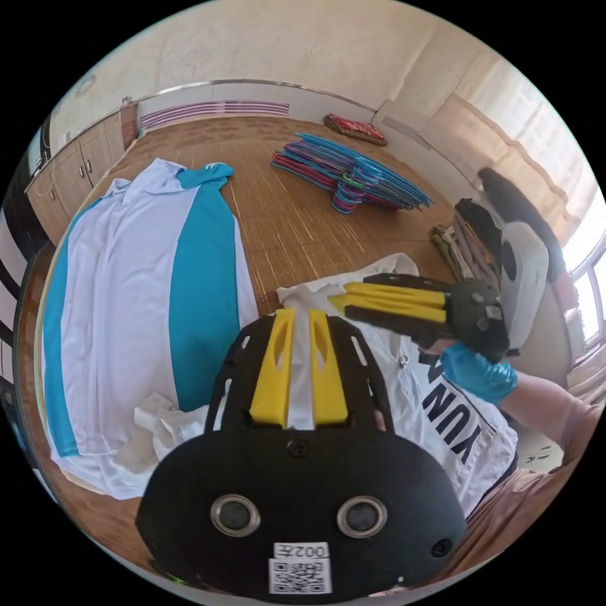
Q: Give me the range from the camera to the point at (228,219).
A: approximately 304 mm
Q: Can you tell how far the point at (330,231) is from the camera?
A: approximately 369 mm
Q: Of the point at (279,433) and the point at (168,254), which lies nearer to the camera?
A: the point at (279,433)
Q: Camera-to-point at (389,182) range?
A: approximately 388 mm
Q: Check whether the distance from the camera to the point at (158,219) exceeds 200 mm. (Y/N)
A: Y
